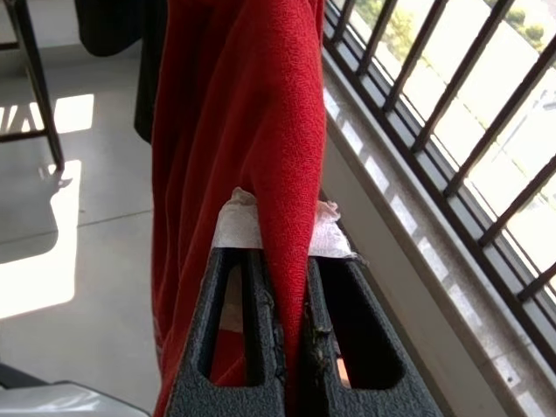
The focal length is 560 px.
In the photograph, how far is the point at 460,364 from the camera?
3.749 feet

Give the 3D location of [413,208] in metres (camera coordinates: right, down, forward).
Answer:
(0.289, 0.001, 1.247)

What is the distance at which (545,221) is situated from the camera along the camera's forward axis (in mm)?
1045

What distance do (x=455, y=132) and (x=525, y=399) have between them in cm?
53.2

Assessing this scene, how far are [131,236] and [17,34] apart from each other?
1.739 feet

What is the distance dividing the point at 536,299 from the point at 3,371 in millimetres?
955

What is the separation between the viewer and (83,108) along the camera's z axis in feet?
5.397

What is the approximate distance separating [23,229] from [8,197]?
11.4 centimetres

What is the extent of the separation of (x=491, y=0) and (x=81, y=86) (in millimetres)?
1178

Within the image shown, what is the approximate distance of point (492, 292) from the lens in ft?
3.774

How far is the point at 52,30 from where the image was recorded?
164.5 centimetres

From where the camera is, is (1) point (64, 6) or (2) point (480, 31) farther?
(1) point (64, 6)

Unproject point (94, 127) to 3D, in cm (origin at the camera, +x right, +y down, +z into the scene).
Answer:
(-53.3, -23.6, 160.8)

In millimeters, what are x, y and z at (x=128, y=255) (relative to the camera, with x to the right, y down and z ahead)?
(-368, 116, 1362)

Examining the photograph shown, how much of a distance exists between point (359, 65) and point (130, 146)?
0.666m

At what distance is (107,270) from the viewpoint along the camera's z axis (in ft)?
4.332

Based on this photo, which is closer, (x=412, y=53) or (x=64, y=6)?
(x=412, y=53)

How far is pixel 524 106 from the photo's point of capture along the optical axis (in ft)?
3.381

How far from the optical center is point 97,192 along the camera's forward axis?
4.802ft

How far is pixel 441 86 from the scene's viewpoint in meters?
1.213

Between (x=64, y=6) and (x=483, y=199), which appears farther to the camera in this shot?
(x=64, y=6)
